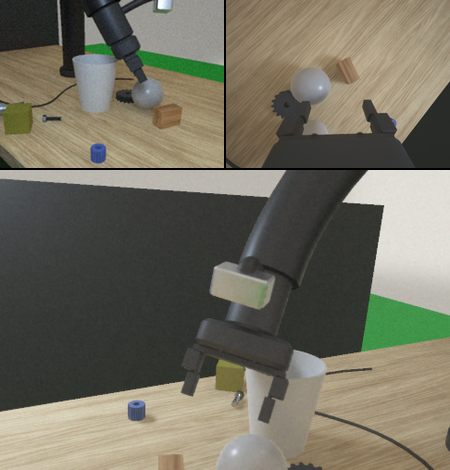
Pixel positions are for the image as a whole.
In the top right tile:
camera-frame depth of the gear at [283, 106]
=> The camera is 16.9 centimetres from the gear at [283, 106].
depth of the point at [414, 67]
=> The camera is 22.9 centimetres from the point at [414, 67].
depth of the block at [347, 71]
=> The camera is 16.6 centimetres from the block at [347, 71].
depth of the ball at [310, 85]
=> The camera is 12.4 centimetres from the ball at [310, 85].
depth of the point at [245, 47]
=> The camera is 16.6 centimetres from the point at [245, 47].
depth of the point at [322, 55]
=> The camera is 19.0 centimetres from the point at [322, 55].
